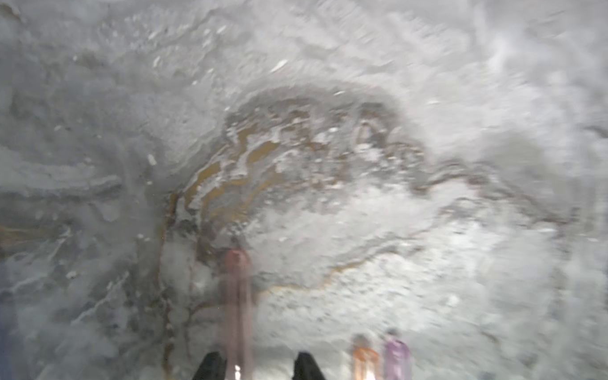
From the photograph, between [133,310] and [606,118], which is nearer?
[133,310]

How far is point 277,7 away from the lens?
119mm

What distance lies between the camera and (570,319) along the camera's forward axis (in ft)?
0.604

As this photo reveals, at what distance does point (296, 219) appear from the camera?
0.119m

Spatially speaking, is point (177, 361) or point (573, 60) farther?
point (573, 60)

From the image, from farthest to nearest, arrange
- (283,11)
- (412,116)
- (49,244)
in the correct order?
(412,116) > (283,11) > (49,244)

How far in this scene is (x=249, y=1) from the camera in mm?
114

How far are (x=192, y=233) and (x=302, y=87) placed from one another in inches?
2.70

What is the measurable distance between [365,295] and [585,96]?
171 millimetres

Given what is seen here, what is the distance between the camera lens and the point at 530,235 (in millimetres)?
173

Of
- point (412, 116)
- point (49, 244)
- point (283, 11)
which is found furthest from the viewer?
point (412, 116)

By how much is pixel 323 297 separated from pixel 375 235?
3.4cm

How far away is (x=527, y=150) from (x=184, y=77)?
173mm

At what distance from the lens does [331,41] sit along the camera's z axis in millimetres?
128

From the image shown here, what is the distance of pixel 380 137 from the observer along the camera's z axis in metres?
0.137

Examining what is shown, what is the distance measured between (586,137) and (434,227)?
0.116 meters

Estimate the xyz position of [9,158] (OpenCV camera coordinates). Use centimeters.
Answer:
(-9.1, -0.9, 8.0)

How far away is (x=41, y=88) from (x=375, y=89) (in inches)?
4.89

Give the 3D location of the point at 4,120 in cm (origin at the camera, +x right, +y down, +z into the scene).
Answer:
(-9.2, -2.0, 8.0)

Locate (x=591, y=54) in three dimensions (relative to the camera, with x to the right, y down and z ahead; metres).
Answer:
(0.160, -0.070, 0.198)

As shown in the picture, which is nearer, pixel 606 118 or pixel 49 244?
pixel 49 244

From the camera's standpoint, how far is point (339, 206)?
0.417ft

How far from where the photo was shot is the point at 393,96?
0.461 feet
